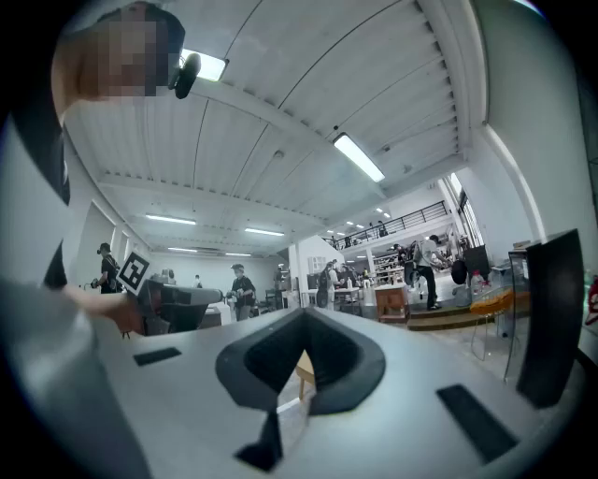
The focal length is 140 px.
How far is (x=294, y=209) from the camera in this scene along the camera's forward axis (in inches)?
138.54

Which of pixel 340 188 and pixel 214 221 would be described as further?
pixel 214 221

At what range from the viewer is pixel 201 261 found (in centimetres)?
459.9

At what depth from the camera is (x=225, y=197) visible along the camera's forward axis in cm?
257.0

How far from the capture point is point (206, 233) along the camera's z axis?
4.03 meters

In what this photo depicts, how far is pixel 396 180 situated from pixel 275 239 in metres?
4.49

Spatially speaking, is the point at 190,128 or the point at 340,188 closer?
the point at 190,128

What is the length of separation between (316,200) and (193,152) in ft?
8.39

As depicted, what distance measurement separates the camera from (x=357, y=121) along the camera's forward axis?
1.42 m

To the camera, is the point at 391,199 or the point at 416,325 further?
the point at 391,199

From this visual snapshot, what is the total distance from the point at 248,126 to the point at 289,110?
529 mm

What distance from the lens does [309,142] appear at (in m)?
1.56

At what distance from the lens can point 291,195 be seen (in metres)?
2.94

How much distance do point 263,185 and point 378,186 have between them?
94.32 inches

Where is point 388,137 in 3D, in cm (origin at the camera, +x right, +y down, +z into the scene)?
(125.4, -146.9, 164.4)

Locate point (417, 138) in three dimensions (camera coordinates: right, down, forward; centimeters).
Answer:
(179.2, -154.8, 157.9)

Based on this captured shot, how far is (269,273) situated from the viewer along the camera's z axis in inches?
223.45

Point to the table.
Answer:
[302, 371]
